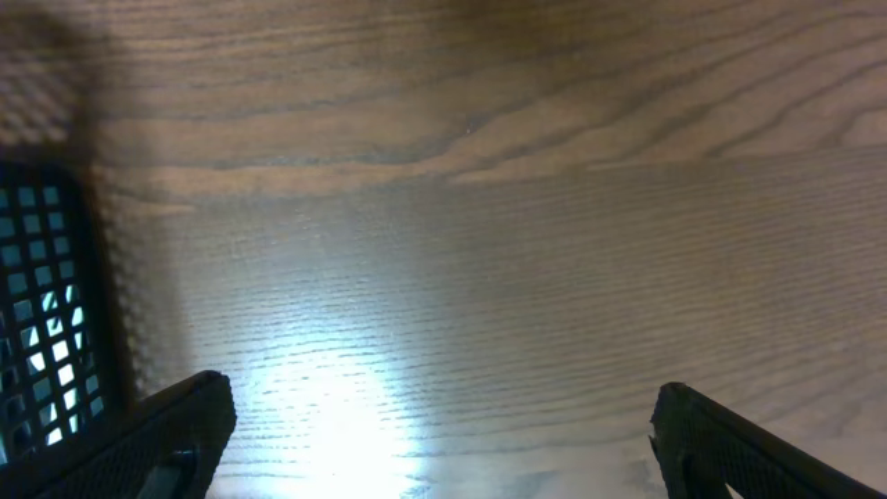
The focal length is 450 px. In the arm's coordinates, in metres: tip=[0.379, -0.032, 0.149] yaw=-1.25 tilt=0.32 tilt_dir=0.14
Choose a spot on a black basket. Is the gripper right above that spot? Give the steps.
Black basket: pixel (63, 383)
Where the gripper would land: (424, 278)
Offset right in the image ≈ -0.176 m
Offset up in the image ≈ -0.046 m
Image right, in the arm's axes = (cos(yaw), sin(yaw)) = (cos(-1.25), sin(-1.25)) = (0.315, -0.949)
Image up, in the arm's axes = (-sin(yaw), cos(yaw)) = (0.949, 0.315)
Move = offset right * image right + offset up * image up = -0.176 * (0.315, -0.949) + (-0.046) * (0.949, 0.315) = (-0.099, 0.153) m
Target = tip + move = (0.379, -0.032) + (-0.099, 0.153) = (0.280, 0.121) m
Length of the move = sqrt((-0.099)^2 + 0.153^2) = 0.182 m
Lined up (within 0.02 m)? 0.182 >= 0.02, so no
